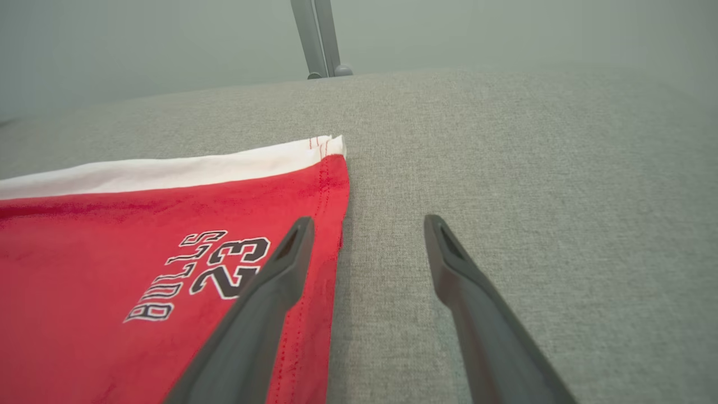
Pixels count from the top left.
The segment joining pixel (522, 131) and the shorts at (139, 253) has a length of 271 mm.
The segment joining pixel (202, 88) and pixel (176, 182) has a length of 587 mm.
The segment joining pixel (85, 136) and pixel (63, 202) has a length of 153 mm.
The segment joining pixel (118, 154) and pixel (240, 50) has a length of 439 mm.
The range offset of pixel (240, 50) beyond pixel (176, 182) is 398 mm.
